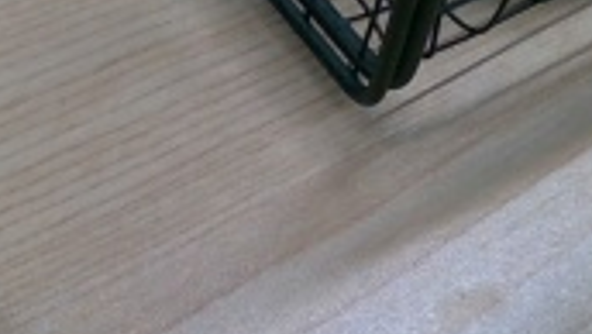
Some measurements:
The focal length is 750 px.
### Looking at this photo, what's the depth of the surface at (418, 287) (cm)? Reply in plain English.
In camera coordinates, the surface at (418, 287) has a depth of 10.8 cm.

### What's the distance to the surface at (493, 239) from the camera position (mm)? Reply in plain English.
From where the picture was taken, the surface at (493, 239) is about 114 mm away.

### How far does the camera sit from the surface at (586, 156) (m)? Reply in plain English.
Relative to the camera, the surface at (586, 156) sits at a depth of 0.123 m.

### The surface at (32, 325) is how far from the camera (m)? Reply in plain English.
Relative to the camera, the surface at (32, 325) sits at a depth of 0.100 m.

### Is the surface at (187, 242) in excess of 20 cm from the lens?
no

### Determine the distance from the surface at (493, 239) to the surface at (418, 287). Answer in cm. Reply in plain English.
A straight line from the surface at (493, 239) to the surface at (418, 287) would be 1.4 cm long.

